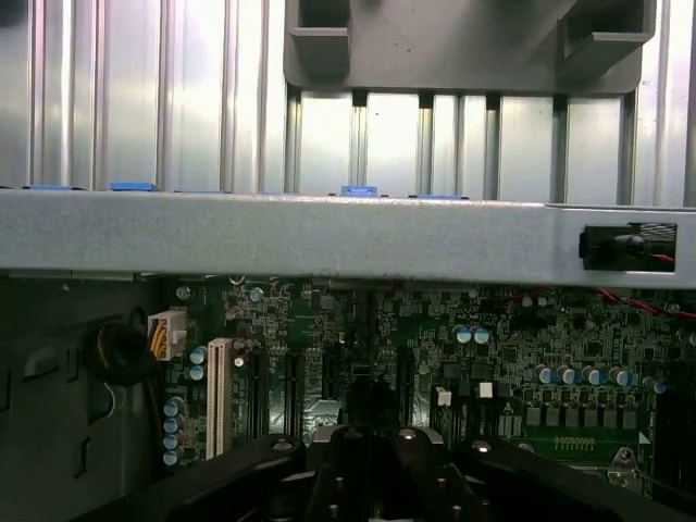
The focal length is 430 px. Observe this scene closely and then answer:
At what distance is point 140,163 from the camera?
25.9 centimetres

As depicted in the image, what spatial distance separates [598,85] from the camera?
0.247 metres

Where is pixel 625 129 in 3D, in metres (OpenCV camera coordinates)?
(0.167, -0.081, 0.253)

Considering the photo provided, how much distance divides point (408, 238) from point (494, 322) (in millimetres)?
167

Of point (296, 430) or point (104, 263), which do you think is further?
point (296, 430)

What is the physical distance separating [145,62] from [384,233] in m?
0.245

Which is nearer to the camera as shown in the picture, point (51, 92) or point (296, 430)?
point (296, 430)

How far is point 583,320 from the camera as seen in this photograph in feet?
0.768

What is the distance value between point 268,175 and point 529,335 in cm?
17.6

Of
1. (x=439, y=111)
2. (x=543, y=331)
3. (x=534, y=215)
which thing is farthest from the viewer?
(x=439, y=111)

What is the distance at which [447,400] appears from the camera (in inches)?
8.59

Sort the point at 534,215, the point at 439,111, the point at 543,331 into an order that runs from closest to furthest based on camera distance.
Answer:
the point at 534,215, the point at 543,331, the point at 439,111

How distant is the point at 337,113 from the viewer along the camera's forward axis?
25.6 centimetres

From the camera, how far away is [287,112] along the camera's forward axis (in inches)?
10.26

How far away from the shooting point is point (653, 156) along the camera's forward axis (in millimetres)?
252

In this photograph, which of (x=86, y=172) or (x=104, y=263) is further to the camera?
(x=86, y=172)

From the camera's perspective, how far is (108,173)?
260 millimetres

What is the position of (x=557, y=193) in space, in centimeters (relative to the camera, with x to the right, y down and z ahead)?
(12.6, -4.4, 25.5)

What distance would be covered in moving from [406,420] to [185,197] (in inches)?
7.39

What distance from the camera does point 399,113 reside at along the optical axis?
25.5 centimetres

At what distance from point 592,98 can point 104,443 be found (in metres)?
0.323

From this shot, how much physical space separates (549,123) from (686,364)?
0.509ft

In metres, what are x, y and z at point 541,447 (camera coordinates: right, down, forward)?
(0.108, 0.101, 0.235)
